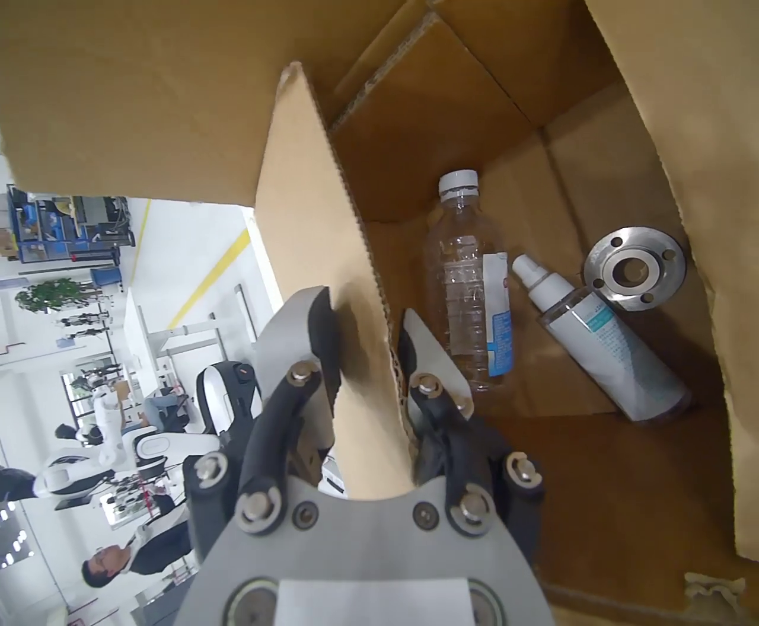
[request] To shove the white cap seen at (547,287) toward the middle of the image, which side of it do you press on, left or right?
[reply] right
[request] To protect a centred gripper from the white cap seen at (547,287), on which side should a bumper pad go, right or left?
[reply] right
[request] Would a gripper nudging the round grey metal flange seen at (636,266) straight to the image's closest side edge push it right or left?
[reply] right
